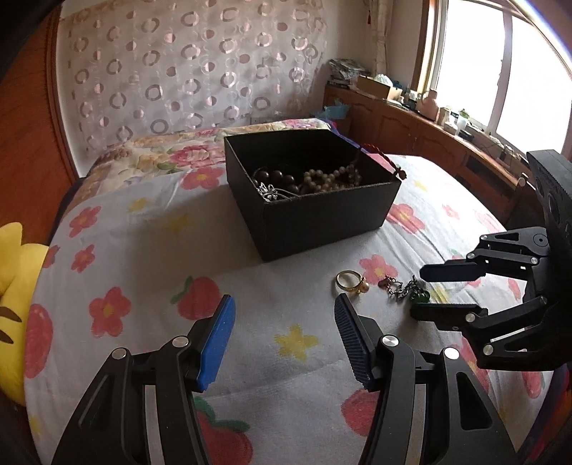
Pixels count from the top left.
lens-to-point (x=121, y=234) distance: 18 centimeters
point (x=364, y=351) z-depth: 7 centimeters
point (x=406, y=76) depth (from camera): 131 centimeters
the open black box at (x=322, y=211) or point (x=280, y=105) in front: the open black box at (x=322, y=211)
